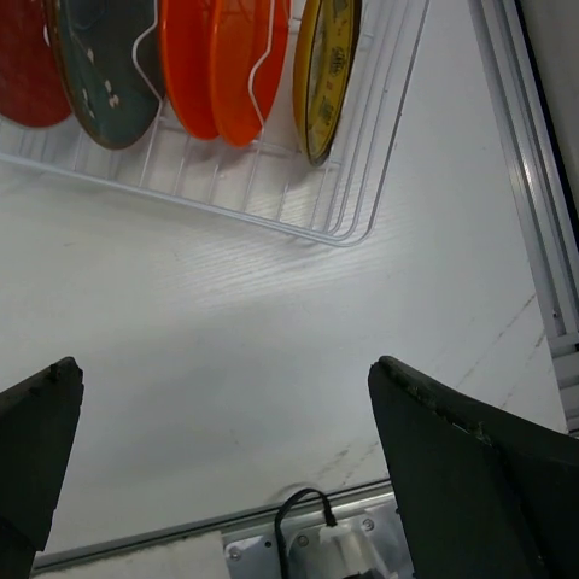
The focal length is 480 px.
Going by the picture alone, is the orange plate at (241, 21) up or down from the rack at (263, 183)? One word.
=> Up.
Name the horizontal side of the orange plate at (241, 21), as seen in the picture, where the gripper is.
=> Left.
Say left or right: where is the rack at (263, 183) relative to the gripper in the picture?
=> Right.
